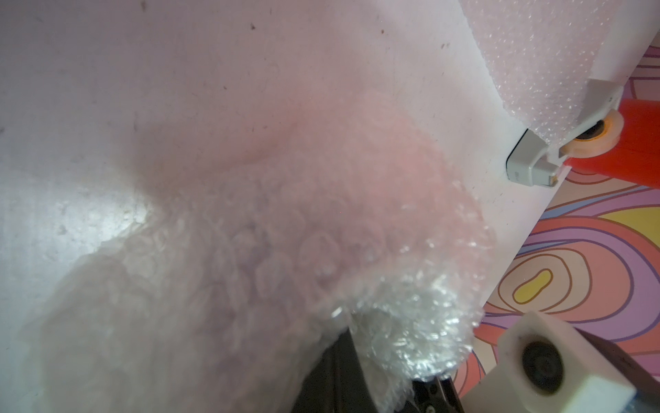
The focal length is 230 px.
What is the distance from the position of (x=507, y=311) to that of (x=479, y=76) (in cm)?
55.1

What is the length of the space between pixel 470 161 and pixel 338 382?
0.231 m

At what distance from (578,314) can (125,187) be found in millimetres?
694

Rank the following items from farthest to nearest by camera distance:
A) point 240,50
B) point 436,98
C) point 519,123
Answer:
point 519,123 → point 436,98 → point 240,50

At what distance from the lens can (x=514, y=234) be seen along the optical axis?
41.1cm

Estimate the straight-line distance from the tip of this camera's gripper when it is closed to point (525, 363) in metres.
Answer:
0.110

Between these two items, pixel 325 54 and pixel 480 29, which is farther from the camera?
pixel 480 29

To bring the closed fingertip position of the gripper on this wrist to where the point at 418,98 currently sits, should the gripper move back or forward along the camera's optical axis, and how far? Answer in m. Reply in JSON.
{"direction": "forward", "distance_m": 0.061}

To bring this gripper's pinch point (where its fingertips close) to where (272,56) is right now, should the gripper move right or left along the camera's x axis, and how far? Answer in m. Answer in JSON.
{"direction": "left", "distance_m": 0.025}

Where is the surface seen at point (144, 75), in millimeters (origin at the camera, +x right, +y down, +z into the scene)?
(-66, -42, 82)

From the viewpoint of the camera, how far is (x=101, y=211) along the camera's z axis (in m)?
0.092

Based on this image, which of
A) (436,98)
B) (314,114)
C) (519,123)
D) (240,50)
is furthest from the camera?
(519,123)

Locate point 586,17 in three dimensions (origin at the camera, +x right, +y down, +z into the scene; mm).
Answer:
(258, -176, 231)

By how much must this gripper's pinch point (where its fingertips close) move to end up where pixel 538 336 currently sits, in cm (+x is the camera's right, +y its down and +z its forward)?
(10.7, 1.4, 2.3)

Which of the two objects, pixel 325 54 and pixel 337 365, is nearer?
pixel 337 365

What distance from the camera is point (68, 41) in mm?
70

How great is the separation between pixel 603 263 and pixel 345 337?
616 millimetres

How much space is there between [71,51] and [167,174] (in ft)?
0.143

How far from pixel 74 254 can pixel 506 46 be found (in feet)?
0.955

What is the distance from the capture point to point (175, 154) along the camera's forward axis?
97 millimetres

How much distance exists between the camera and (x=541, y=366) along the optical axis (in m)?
0.116

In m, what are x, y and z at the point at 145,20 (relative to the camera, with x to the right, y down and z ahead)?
(-0.062, -0.057, 0.077)

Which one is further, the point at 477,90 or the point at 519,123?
the point at 519,123

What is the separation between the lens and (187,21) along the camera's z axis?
82 millimetres

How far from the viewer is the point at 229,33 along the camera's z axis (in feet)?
0.293

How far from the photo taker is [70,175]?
3.26 inches

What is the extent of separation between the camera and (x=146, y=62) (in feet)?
0.265
